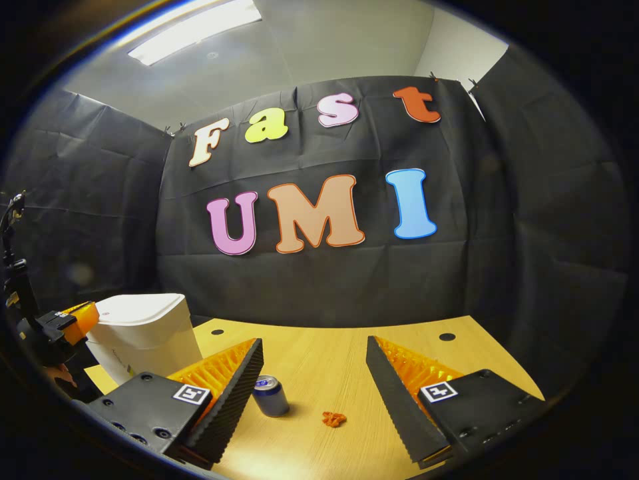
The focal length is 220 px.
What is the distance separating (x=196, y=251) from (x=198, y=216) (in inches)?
8.25

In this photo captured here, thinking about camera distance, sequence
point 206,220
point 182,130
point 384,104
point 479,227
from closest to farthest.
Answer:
point 479,227 < point 384,104 < point 206,220 < point 182,130

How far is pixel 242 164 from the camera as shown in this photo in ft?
3.14

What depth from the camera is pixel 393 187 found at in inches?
30.39

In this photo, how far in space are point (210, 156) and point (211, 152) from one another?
2.9 centimetres

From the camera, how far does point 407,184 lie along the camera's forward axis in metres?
0.76

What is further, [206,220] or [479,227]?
[206,220]

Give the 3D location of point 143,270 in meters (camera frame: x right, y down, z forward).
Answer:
(-1.082, 0.177, 1.007)

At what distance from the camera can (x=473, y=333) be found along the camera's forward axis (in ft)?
1.75

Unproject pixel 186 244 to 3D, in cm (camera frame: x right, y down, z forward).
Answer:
(-71.1, 0.9, 102.3)

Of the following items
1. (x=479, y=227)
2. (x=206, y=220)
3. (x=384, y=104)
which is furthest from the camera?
(x=206, y=220)

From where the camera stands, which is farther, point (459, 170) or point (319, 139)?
point (319, 139)

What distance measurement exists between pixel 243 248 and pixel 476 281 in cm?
98.6

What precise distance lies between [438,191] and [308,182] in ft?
1.67

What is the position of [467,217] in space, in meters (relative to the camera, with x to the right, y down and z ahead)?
(0.563, -0.112, 0.693)

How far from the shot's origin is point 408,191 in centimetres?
75.7

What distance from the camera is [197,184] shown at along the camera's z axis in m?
1.03

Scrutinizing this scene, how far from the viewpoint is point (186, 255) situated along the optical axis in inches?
40.10

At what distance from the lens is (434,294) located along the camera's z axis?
28.29 inches

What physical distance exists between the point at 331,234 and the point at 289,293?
1.053 feet

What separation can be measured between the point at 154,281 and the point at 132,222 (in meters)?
0.45

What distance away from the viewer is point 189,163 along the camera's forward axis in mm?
1083
